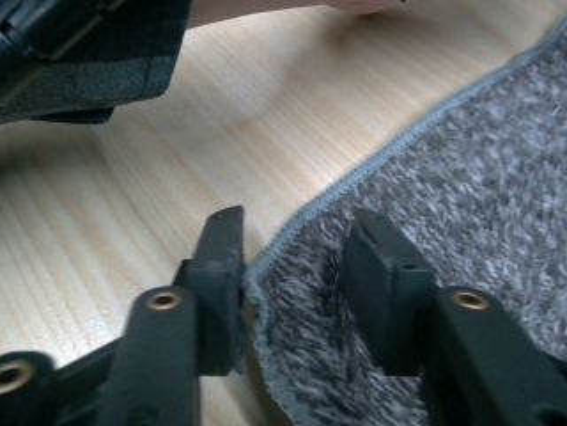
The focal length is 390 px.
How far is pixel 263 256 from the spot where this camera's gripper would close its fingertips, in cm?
1.1

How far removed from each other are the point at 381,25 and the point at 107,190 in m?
0.132

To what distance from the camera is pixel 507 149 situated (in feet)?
0.467

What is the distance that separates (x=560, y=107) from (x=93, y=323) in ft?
0.596

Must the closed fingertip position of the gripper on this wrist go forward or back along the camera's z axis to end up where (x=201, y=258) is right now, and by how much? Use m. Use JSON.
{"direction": "back", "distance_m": 0.041}

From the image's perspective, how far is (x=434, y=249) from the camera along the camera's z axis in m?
0.122

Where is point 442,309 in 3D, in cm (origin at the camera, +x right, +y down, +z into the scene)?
(2.6, 1.6, 6.6)

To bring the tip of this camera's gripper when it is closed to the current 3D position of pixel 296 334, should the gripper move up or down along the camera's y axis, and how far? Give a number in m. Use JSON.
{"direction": "down", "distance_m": 0.027}

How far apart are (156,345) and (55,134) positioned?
107 millimetres

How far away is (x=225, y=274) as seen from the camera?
69 millimetres

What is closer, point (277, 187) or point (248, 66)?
point (277, 187)

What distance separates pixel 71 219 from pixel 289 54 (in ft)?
0.338

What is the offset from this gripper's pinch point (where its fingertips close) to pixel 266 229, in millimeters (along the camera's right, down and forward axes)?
(-8, -1, 8)

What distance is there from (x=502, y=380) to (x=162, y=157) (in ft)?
0.368

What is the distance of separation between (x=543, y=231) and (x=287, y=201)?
0.272 ft

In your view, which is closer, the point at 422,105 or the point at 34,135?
the point at 34,135

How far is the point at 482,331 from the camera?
0.061 m

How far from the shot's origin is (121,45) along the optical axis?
91 millimetres

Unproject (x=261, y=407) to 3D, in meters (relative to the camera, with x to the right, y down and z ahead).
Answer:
(-0.006, 0.050, 0.098)

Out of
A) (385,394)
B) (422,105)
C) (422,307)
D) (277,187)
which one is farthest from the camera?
(422,105)

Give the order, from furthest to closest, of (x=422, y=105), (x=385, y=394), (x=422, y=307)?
(x=422, y=105), (x=385, y=394), (x=422, y=307)

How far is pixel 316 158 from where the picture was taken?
13.4 centimetres

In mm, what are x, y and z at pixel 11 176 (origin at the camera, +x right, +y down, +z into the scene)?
(-89, -12, 121)

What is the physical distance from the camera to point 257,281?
0.356ft

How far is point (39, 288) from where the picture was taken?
10.6cm

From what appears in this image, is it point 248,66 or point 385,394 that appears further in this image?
point 248,66

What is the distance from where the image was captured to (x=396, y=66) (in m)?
0.157
